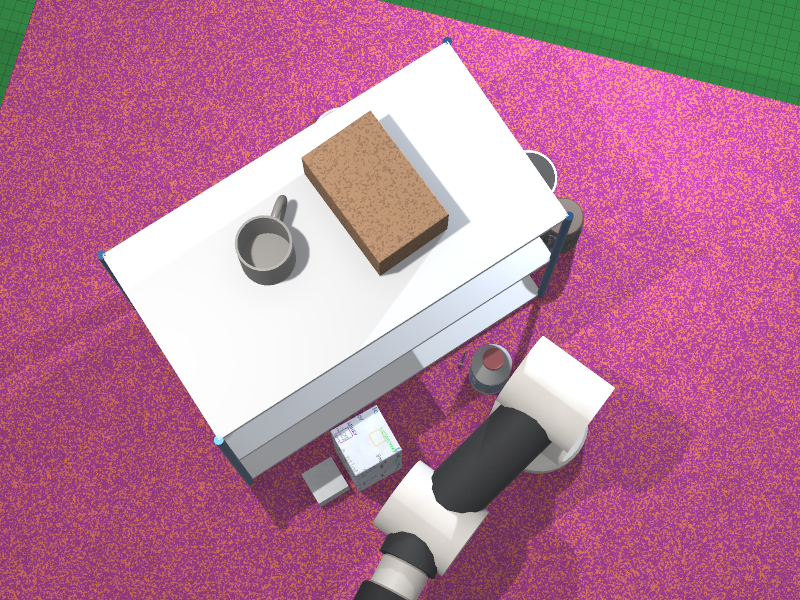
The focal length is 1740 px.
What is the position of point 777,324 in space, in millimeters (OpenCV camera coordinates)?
(554, 36, 2553)

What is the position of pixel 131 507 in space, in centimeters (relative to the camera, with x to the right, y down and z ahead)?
(-38.5, 29.8, 249.7)

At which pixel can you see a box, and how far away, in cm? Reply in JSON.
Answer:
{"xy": [367, 448], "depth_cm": 231.1}

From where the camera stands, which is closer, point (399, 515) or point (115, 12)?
point (399, 515)

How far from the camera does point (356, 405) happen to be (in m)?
2.517

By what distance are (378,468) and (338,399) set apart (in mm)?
188

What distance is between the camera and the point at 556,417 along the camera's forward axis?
222.8cm

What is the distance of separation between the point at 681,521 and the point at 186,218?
864 mm

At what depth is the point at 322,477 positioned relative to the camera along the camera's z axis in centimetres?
245.7

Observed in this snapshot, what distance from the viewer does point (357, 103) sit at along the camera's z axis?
7.092 feet

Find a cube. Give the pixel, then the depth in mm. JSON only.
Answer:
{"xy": [325, 481], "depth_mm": 2456}

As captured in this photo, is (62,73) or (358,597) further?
(62,73)

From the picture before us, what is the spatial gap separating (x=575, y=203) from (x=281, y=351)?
23.12 inches

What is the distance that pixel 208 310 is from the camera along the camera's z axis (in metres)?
2.106

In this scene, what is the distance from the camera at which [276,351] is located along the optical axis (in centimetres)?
209.5

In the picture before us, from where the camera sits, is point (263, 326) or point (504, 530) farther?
point (504, 530)

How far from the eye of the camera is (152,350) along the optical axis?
254.5 centimetres

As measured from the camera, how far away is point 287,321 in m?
2.103

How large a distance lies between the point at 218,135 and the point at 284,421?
53.2 cm
